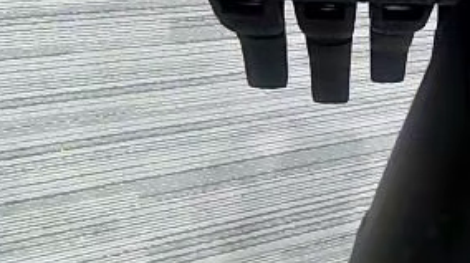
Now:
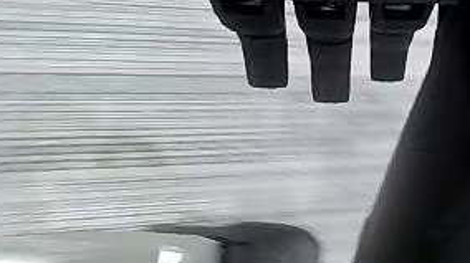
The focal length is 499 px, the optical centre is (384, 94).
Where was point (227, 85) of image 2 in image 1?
hidden
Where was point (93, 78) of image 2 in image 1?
[307, 158]
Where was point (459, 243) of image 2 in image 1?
on the gripper
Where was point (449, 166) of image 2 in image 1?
on the gripper
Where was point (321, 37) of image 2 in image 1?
on the gripper
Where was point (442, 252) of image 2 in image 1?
on the gripper
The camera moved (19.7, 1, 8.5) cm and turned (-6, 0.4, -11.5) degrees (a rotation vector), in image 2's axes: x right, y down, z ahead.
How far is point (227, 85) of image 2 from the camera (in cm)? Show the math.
Same point in image 1: hidden, so can't triangulate
Estimated depth ≈ 55.3 cm
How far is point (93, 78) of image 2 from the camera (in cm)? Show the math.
Same point in image 1: (307, 158)
Lens distortion: small
Without the rotation = (307, 158) rotated by (6, -0.4, 11.5) degrees = (298, 89)
Parallax in x = 298 − 93 = 205 px
Pixels from centre = 298 − 384 = -86 px
Depth = (focal length × move right − pixels from centre × move ahead) ÷ parallax = (499 × 19.7 − (-86) × 8.5) ÷ 205 = (9830.3 − (-731)) ÷ 205 = 10561.3 ÷ 205 = 51.5 cm
